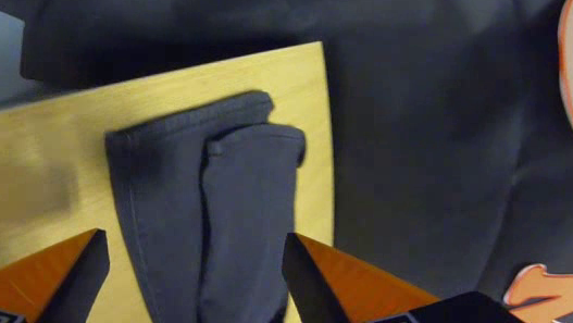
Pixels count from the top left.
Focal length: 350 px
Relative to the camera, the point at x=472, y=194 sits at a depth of 54 centimeters.
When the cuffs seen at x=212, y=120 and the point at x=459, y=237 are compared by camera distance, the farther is the point at x=459, y=237.
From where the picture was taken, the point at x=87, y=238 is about 13 centimeters away.
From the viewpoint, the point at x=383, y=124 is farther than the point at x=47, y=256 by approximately 50 centimeters.
